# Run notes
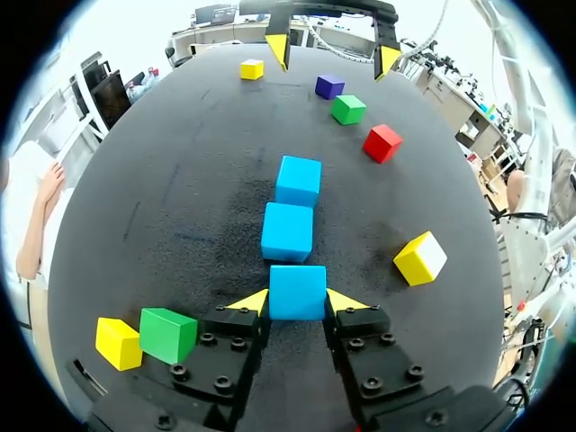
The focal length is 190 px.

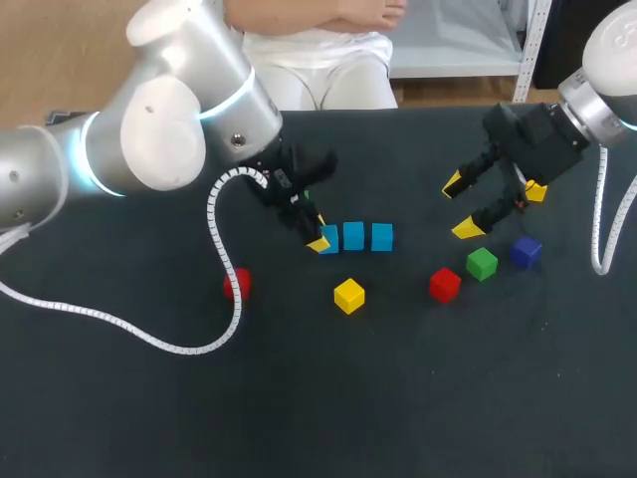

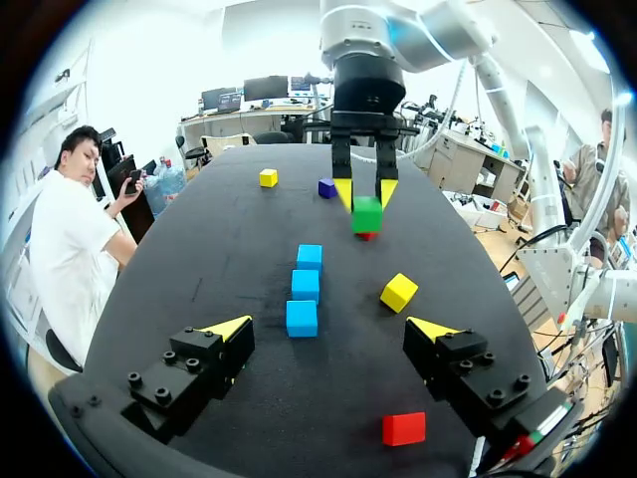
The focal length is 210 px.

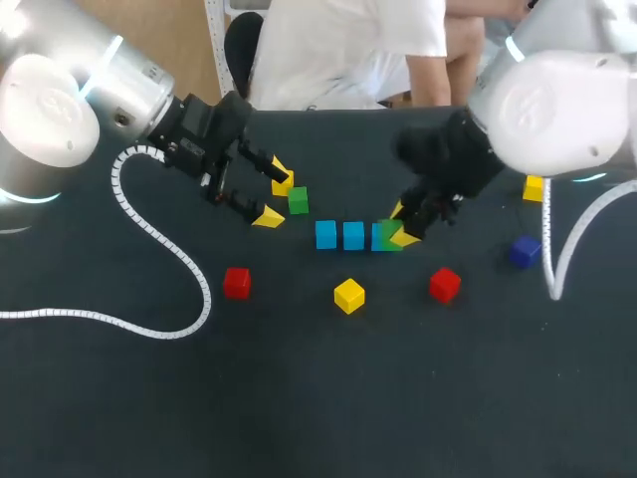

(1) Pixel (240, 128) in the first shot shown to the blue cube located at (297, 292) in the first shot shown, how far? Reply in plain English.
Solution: 18.6 cm or so.
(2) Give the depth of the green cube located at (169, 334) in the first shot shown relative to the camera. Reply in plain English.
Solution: Approximately 7.9 cm.
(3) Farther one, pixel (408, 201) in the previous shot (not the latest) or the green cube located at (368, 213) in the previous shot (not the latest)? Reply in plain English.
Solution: Pixel (408, 201) in the previous shot (not the latest) is further.
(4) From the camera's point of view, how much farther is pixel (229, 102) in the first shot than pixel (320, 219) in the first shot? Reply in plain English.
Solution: Approximately 6.2 cm.
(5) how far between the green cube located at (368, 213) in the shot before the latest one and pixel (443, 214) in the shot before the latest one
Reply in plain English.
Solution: Looks like 29.6 cm.
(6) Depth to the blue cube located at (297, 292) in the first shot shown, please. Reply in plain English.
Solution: Somewhere near 9.6 cm.
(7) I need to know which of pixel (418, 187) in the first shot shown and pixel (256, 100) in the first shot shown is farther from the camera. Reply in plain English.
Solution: pixel (256, 100) in the first shot shown
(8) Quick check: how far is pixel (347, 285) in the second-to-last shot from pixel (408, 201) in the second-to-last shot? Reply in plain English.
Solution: Close to 27.9 cm.
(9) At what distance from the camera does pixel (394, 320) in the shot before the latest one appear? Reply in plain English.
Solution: Somewhere near 23.2 cm.
